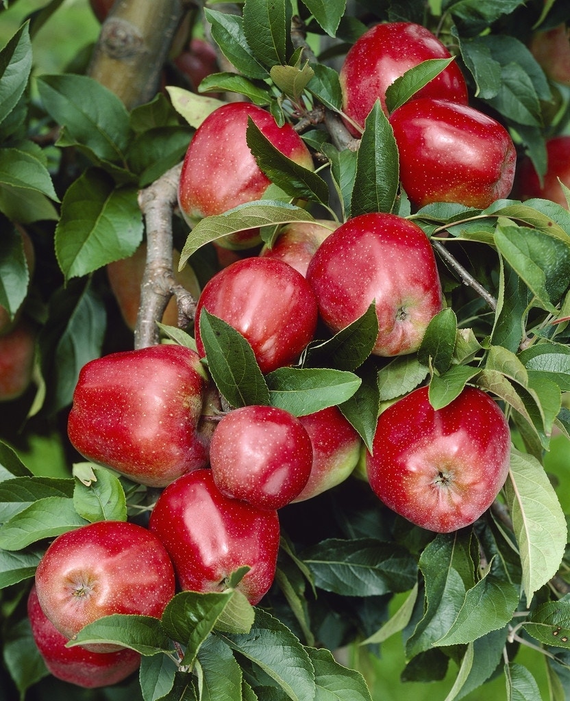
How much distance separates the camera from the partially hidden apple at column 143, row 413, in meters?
Its depth is about 0.575 meters.
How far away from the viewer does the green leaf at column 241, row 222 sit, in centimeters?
58.6 centimeters from the camera.
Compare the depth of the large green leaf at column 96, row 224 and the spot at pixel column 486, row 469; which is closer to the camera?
That would be the spot at pixel column 486, row 469.
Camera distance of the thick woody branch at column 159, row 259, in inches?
Estimated at 26.6 inches.
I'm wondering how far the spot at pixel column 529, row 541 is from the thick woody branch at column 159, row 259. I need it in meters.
I get 0.275 meters.
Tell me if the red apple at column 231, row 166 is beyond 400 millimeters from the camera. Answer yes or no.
Yes
